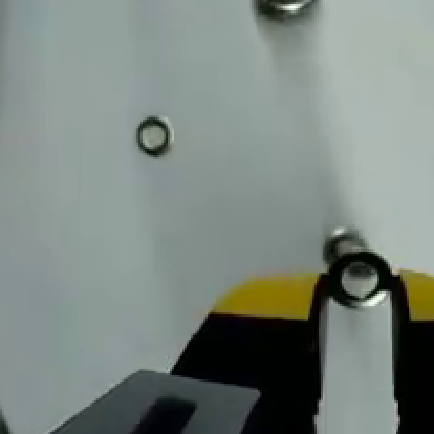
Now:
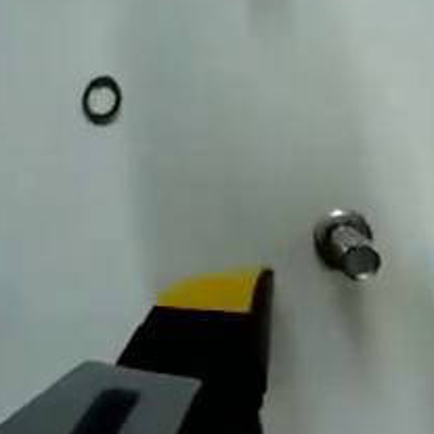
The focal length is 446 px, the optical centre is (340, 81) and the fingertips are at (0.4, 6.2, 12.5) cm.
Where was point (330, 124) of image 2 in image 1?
[337, 165]
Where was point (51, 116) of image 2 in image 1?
[105, 148]
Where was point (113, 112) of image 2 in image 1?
[163, 147]
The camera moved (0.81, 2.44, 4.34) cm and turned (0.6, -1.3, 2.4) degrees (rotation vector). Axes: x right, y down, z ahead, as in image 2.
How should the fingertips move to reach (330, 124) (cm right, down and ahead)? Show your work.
In image 1: (337, 165)
Lens distortion: small
With the camera's turn undone = (337, 165) rotated by (-0.6, 1.3, -2.4) degrees = (351, 170)
Disparity in y = 170 - 124 = 46 px
Pixels from centre = 170 - 81 = 89 px
Depth = (focal length · move down - pixels from centre · move ahead) / disparity = (446 · 2.44 - 89 · 4.34) / 46 = (1088.24 - 386.26) / 46 = 701.98 / 46 = 15.3 cm
Right of the camera = (x - centre x) · depth / focal length = (330 - 340) · 15.3 / 446 = -0.3 cm
Down from the camera = (y - centre y) · depth / focal length = (124 - 81) · 15.3 / 446 = 1.5 cm
From the fingertips = (right, down, depth) - fingertips = (-0.3, 1.5, 15.3) - (0.4, 6.2, 12.5) = (-0.7, -4.7, 2.8) cm
Would closing now pinch that exact spot? no
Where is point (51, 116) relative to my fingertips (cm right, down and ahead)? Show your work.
In image 1: (105, 148)
Lens distortion: too large to triangulate
Depth by eye ≈ 15.1 cm
Right of the camera ≈ -11.6 cm
Down from the camera ≈ 1.4 cm
From the fingertips = (right, down, depth) - fingertips = (-11.6, 1.4, 15.1) - (0.4, 6.2, 12.5) = (-12.0, -4.8, 2.6) cm
Would closing now pinch that exact spot? no
